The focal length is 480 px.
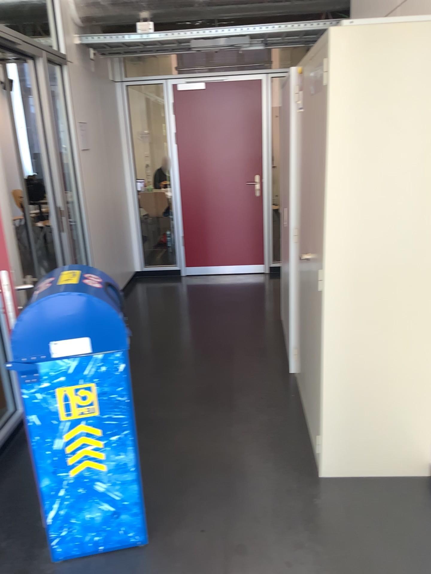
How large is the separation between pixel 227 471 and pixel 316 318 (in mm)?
879

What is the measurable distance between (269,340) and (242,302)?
0.89m

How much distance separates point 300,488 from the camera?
216 cm

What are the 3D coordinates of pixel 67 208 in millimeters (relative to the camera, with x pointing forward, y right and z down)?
(3648, -1139, -588)

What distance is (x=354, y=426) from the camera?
7.09ft

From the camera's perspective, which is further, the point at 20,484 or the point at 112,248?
the point at 112,248

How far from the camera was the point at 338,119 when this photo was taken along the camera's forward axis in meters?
1.77

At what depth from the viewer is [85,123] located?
4012 millimetres

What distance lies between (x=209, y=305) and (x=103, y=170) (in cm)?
166

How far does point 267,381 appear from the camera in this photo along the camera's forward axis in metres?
3.12

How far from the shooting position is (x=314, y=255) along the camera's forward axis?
2082 mm

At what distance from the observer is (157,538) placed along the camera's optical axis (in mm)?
1930

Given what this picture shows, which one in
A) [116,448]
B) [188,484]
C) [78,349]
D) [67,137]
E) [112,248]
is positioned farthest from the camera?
[112,248]

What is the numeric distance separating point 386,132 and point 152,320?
9.34 ft

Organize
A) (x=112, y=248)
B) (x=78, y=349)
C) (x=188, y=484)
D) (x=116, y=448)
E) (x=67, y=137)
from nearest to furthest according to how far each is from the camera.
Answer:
(x=78, y=349) → (x=116, y=448) → (x=188, y=484) → (x=67, y=137) → (x=112, y=248)

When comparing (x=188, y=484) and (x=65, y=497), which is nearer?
(x=65, y=497)

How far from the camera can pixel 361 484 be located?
2184 millimetres

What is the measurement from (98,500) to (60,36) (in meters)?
3.13

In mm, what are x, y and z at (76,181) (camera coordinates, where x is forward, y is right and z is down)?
(3793, -1113, -825)

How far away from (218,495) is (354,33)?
6.41 feet

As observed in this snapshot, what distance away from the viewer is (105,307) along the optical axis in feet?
5.33

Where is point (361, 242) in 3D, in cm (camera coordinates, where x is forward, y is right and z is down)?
(191, 58, -17)

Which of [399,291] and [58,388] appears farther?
[399,291]
